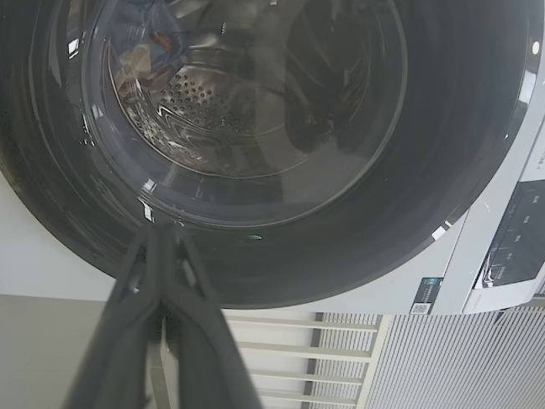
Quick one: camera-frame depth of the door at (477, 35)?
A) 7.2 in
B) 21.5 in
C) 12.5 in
C)
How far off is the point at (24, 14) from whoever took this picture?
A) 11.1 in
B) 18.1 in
A)
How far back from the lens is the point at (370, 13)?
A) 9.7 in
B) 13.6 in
B)
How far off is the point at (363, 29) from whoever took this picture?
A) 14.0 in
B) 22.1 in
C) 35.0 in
A)
